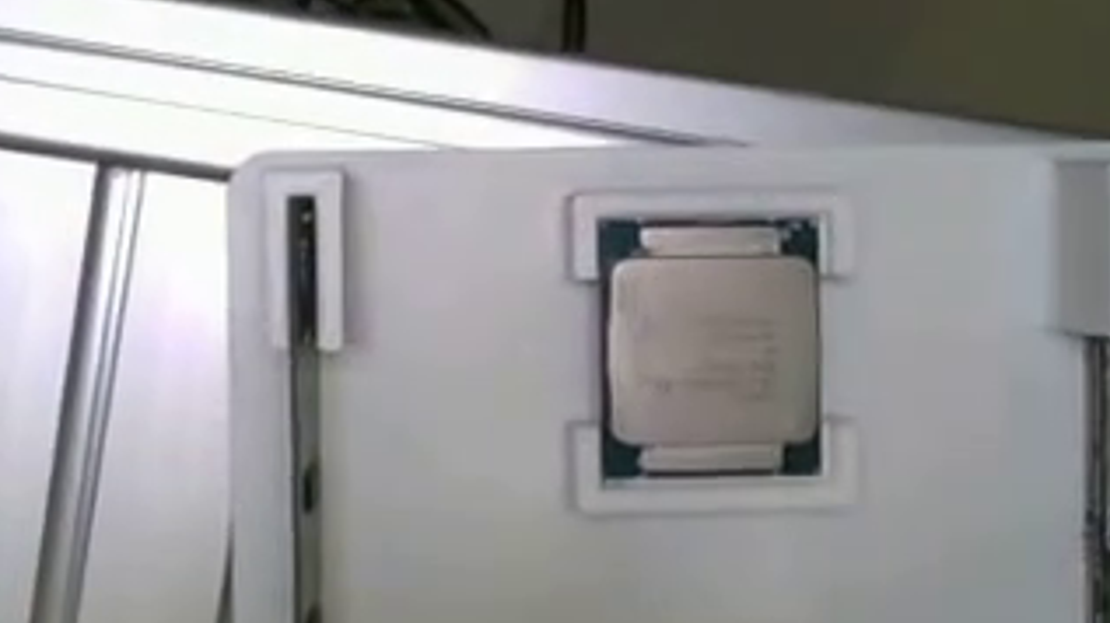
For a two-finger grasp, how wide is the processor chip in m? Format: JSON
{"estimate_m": 0.043}
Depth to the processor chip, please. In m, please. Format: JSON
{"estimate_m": 0.276}
